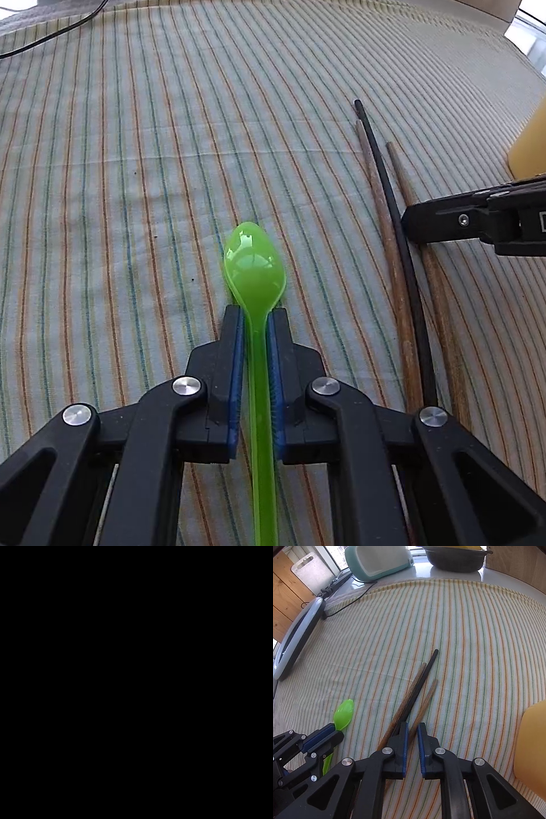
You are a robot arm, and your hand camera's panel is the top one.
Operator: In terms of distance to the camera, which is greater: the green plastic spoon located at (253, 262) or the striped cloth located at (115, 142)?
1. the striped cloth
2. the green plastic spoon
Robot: 1
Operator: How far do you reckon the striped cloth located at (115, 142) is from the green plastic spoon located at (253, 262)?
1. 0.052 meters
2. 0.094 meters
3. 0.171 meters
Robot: 2
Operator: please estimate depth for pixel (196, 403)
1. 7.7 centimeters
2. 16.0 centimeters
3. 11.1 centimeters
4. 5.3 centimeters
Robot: 1
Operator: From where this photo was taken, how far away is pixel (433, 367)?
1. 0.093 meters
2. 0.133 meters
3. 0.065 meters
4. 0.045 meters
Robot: 2
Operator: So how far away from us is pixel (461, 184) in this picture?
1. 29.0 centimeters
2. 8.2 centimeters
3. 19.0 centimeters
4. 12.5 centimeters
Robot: 3
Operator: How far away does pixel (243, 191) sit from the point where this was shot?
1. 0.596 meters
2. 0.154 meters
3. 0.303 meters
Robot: 2
